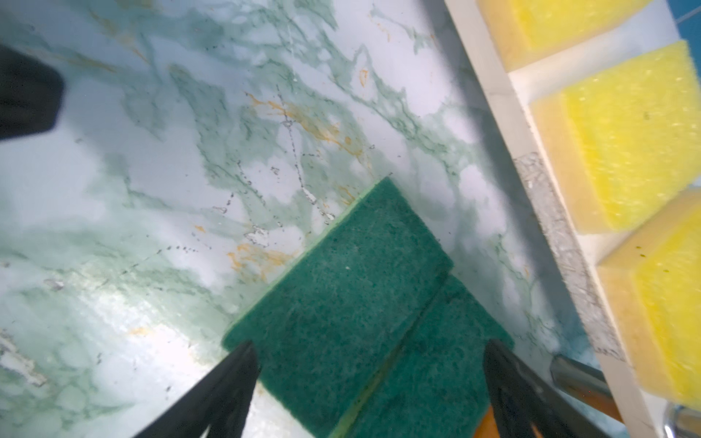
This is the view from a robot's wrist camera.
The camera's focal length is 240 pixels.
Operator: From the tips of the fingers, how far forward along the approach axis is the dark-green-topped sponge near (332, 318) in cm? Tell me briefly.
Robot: 3.0 centimeters.
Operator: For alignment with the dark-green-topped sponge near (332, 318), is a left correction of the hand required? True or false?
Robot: true
